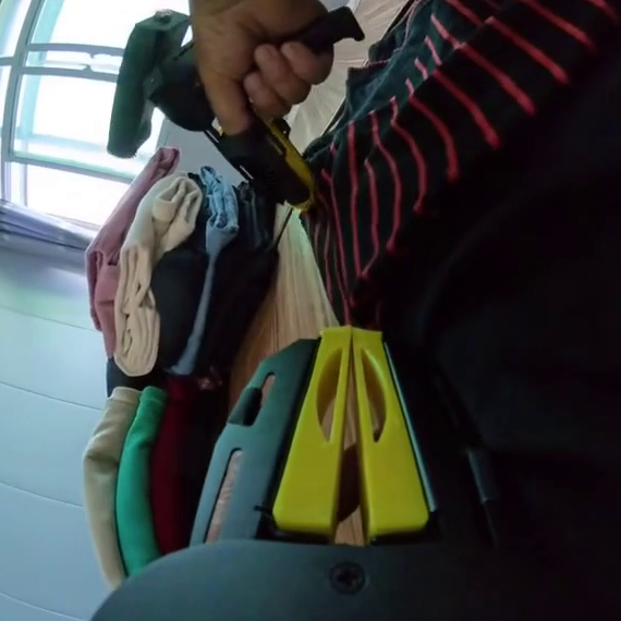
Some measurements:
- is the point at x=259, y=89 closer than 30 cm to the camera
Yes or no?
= yes
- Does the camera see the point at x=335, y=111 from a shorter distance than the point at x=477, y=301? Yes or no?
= no
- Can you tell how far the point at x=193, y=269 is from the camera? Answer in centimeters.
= 41.5
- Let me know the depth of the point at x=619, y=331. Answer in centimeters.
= 4.8
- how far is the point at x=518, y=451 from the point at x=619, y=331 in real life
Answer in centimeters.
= 4.1
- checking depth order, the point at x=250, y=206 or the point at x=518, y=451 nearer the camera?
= point at x=518, y=451
